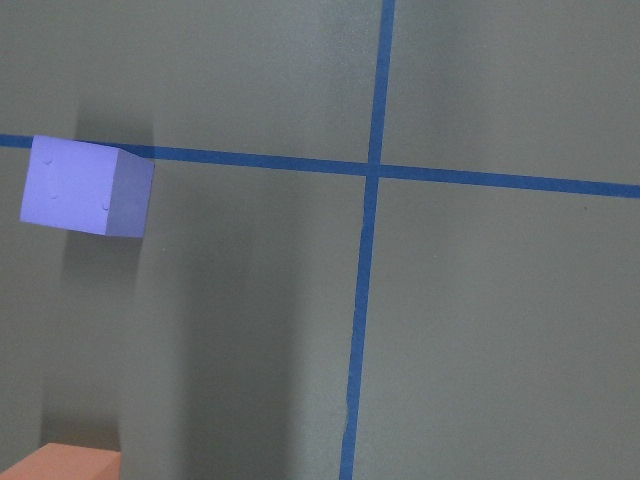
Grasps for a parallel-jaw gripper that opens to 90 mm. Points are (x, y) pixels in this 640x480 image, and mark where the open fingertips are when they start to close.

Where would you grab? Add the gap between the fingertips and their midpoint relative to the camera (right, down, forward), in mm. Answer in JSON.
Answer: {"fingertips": [[58, 238], [123, 141]], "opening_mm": 86, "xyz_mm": [-169, -35, 340]}

